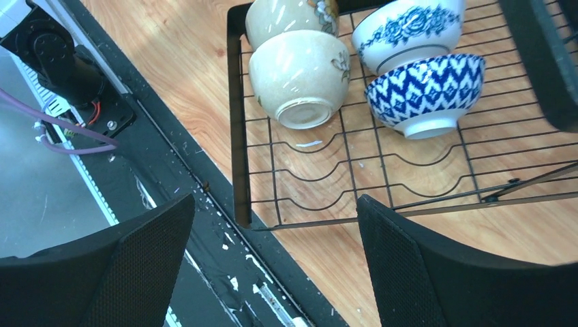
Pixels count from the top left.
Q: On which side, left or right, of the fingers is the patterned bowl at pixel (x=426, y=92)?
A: Confirmed: right.
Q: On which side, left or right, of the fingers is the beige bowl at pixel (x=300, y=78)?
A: Confirmed: right.
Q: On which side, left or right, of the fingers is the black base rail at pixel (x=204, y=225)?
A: Confirmed: left.
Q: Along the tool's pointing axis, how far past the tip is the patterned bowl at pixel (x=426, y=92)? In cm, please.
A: About 13.4cm, forward only.
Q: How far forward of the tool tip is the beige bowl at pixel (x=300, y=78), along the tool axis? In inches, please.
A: Still 6.4in.
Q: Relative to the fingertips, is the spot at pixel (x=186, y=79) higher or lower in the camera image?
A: In the camera image, the spot at pixel (x=186, y=79) appears higher than the fingertips.
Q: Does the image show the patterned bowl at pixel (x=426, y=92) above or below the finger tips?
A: In the image, the patterned bowl at pixel (x=426, y=92) is above the finger tips.
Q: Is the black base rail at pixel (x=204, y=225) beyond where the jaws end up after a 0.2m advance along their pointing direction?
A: no
